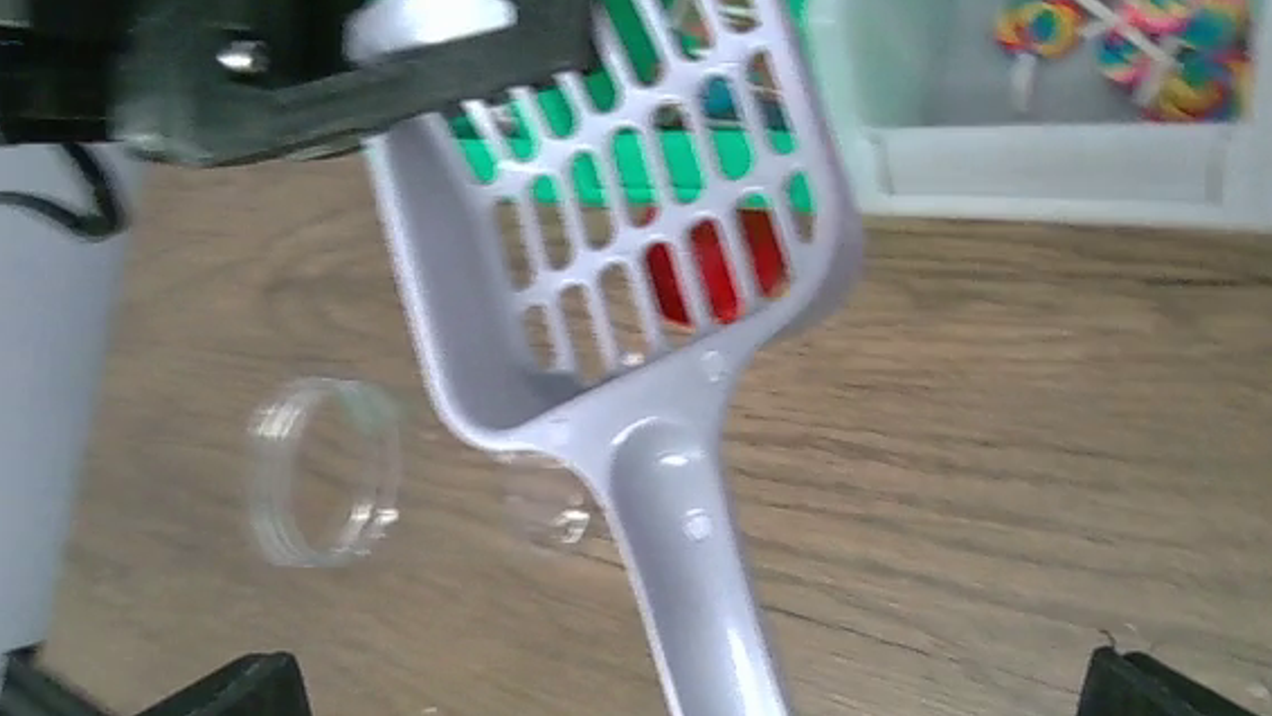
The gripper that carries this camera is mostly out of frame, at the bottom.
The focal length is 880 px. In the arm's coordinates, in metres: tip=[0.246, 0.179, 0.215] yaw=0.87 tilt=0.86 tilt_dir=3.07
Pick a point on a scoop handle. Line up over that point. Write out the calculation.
Scoop handle: at (665, 498)
Spot straight below the gripper: (1075, 629)
Error right in the image ~ -0.028 m
Error up in the image ~ 0.025 m
Image right, in the arm's axes = (cos(yaw), sin(yaw)) = (cos(0.87), sin(0.87)) = (0.645, 0.764)
Image up, in the arm's axes = (-sin(yaw), cos(yaw)) = (-0.764, 0.645)
Move = error right * image right + error up * image up = -0.028 * (0.645, 0.764) + 0.025 * (-0.764, 0.645) = (-0.037, -0.005) m
Target = tip + move = (0.246, 0.179) + (-0.037, -0.005) = (0.209, 0.174) m
Distance to move = sqrt((-0.037)**2 + (-0.005)**2) = 0.037 m
Already lined up (within 0.02 m)? 0.037 >= 0.02, so no
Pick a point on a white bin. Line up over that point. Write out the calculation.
White bin: at (903, 3)
Spot straight below the gripper: (1075, 629)
Error right in the image ~ -0.024 m
Error up in the image ~ 0.190 m
Image right, in the arm's axes = (cos(yaw), sin(yaw)) = (cos(0.87), sin(0.87)) = (0.645, 0.764)
Image up, in the arm's axes = (-sin(yaw), cos(yaw)) = (-0.764, 0.645)
Move = error right * image right + error up * image up = -0.024 * (0.645, 0.764) + 0.190 * (-0.764, 0.645) = (-0.161, 0.104) m
Target = tip + move = (0.246, 0.179) + (-0.161, 0.104) = (0.085, 0.283) m
Distance to move = sqrt((-0.161)**2 + 0.104**2) = 0.192 m
Already lined up (within 0.02 m)? 0.192 >= 0.02, so no
